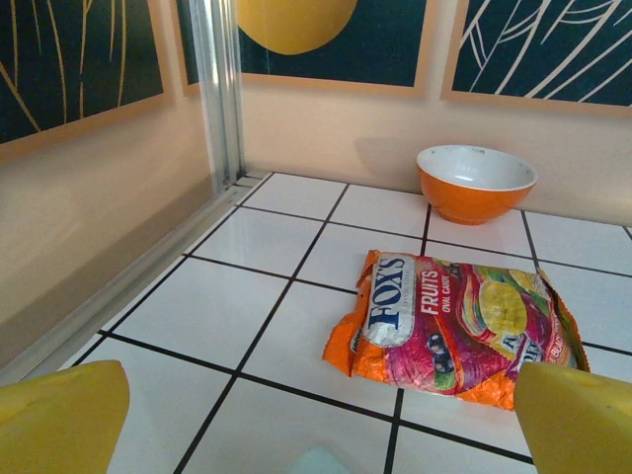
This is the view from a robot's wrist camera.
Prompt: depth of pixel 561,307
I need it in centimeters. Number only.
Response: 26.9

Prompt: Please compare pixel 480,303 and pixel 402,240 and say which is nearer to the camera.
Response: pixel 480,303

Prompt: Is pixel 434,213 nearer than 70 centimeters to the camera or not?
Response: Yes

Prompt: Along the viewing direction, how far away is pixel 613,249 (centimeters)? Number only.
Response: 37.2

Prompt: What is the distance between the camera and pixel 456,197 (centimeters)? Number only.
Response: 36.6

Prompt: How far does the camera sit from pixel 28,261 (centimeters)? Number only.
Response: 29.9

